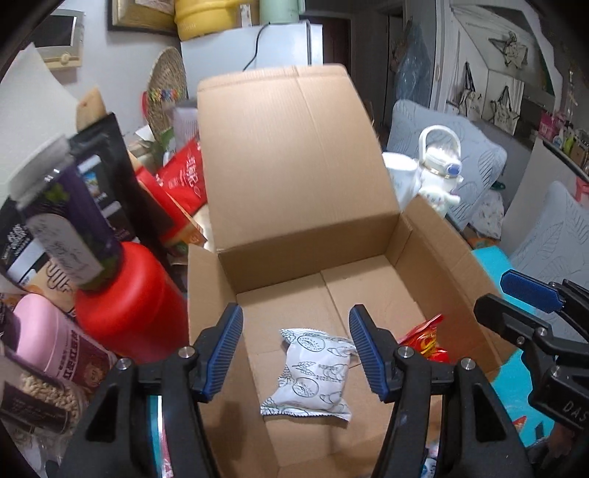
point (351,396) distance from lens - 20.5 cm
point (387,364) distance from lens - 7.0 cm
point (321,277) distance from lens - 31.1 cm
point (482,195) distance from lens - 39.0 cm
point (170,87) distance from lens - 35.7 cm
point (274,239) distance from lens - 24.5 cm
